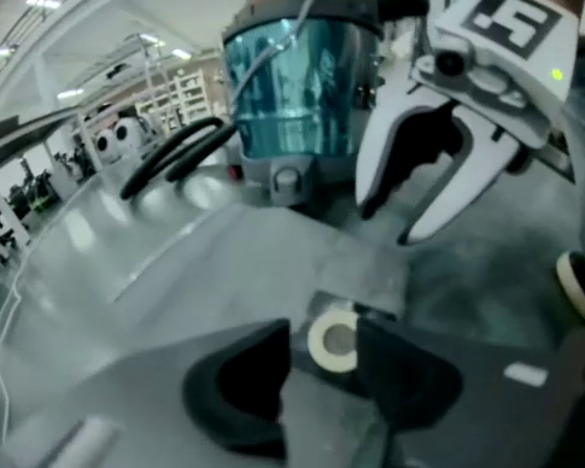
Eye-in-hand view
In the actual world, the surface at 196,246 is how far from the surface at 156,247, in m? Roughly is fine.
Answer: 0.10 m
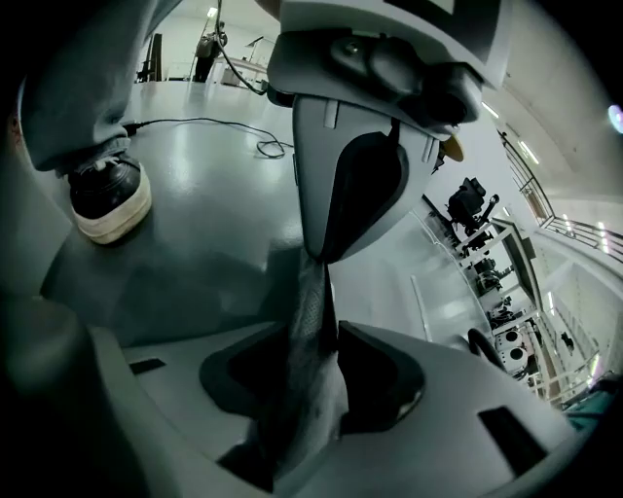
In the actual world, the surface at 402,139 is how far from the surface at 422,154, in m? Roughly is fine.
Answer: 0.02 m
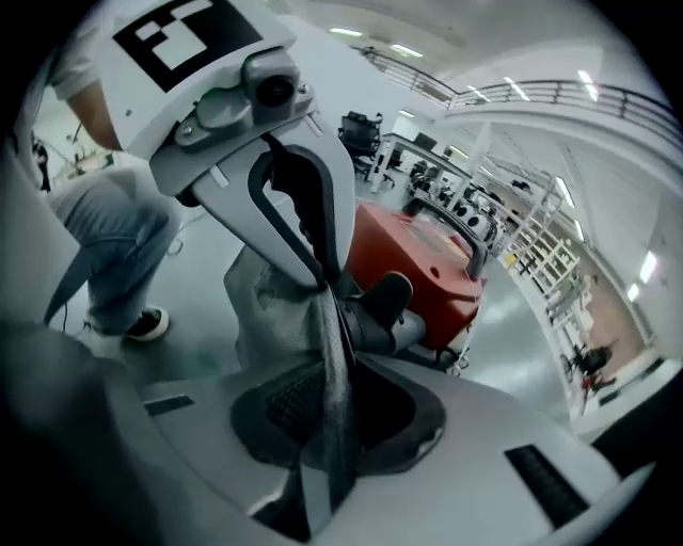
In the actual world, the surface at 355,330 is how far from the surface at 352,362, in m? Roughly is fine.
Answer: 0.03 m
